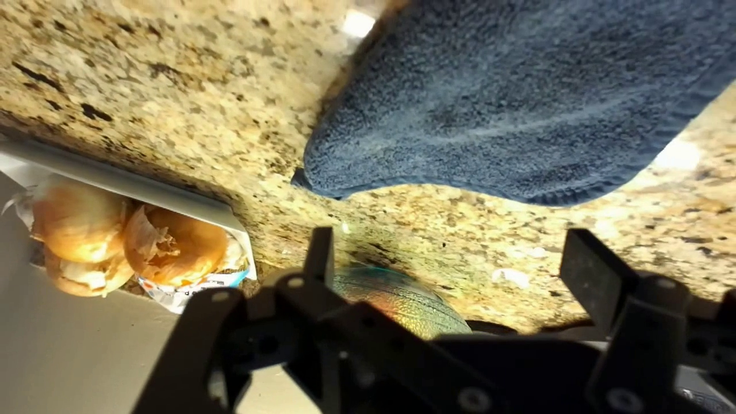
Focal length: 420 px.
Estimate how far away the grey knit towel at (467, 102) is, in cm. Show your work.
True span ≈ 16.8 cm
Edges: (335, 102), (708, 102)
Span in pixels = 708 − 335 = 373 px
Distance from the camera = focal length × true span ÷ span in pixels = 420 × 16.8 ÷ 373 = 18.9 cm
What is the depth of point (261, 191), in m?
0.377
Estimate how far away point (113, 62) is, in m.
0.261
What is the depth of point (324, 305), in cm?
10.5
